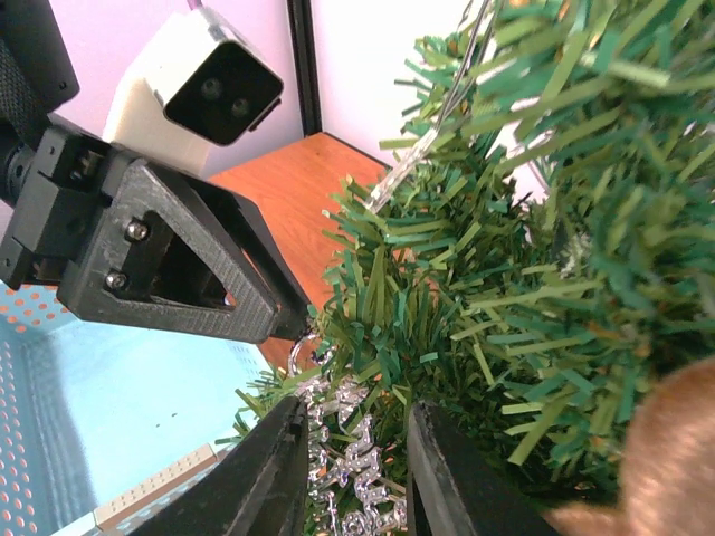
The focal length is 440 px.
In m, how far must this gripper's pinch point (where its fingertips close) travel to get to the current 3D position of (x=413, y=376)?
0.029

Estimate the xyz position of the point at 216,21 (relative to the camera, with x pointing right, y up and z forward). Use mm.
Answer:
(-54, 93, 165)

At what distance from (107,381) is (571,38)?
1.624ft

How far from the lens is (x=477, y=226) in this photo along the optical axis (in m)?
0.110

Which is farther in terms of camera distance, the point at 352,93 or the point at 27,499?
the point at 352,93

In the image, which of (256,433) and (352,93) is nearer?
(256,433)

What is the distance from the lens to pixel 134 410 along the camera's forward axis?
41.7 centimetres

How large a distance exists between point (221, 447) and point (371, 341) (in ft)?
0.803

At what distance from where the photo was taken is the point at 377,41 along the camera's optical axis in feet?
2.116

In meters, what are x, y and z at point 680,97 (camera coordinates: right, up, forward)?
(0.047, 0.024, 0.062)

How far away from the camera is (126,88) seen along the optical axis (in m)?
0.174

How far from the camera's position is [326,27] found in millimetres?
712

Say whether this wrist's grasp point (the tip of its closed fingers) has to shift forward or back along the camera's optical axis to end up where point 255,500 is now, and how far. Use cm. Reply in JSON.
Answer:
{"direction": "back", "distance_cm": 3.5}

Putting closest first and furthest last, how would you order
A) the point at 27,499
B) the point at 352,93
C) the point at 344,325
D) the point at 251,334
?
the point at 344,325 < the point at 251,334 < the point at 27,499 < the point at 352,93

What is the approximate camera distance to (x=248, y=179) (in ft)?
2.340

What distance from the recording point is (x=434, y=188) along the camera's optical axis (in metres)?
0.110

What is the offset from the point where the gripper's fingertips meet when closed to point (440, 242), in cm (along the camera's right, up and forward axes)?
(2.0, 3.9, 1.7)

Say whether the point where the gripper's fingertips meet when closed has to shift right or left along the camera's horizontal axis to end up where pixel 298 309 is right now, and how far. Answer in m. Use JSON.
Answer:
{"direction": "left", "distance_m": 0.025}

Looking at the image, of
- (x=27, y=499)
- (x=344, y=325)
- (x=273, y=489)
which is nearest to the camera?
(x=273, y=489)

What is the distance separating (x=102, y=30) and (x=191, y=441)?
0.542 meters

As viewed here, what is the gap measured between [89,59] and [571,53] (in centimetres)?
69.6

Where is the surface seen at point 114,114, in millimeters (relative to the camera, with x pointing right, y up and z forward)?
(-99, 62, 177)

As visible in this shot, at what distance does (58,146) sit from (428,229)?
0.455 ft

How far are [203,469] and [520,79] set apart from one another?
32.6 centimetres

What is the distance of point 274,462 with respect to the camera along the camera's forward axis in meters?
0.070

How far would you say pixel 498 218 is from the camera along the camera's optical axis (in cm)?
12.4

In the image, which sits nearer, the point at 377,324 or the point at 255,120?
the point at 377,324
